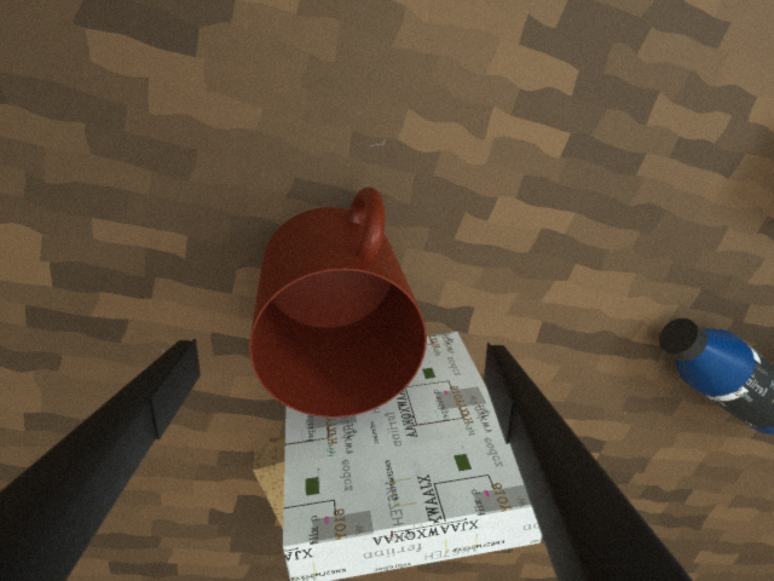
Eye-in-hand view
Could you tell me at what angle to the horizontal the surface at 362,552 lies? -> 0°.
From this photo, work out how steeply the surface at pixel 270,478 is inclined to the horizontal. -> 0°.
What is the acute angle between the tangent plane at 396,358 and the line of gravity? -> 1°.
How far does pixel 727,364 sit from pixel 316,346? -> 12.0 inches.
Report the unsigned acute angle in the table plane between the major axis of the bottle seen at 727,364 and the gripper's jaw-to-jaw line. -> 35°.
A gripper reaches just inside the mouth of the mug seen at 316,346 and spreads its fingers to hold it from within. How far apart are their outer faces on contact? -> 3.5 inches.
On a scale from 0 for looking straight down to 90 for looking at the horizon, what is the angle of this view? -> 29°.
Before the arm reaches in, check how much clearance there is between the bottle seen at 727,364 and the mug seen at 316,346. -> 8.5 inches.
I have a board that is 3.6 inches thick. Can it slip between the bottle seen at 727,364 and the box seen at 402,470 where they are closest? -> Yes.
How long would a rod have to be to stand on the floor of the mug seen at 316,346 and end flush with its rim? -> 3.7 inches.
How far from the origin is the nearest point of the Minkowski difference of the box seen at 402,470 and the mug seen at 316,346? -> 0.6 inches.
